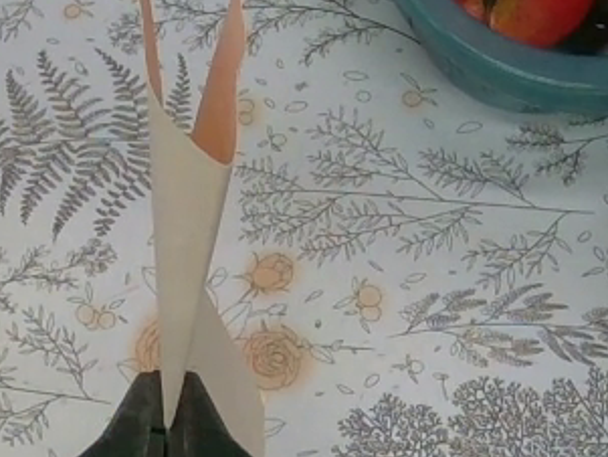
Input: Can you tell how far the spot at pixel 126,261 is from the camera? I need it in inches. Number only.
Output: 14.4
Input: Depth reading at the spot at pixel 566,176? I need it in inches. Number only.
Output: 14.9
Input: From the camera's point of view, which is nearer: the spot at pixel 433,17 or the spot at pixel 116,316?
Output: spot at pixel 433,17
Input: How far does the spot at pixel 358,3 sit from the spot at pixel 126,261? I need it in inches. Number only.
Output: 6.7
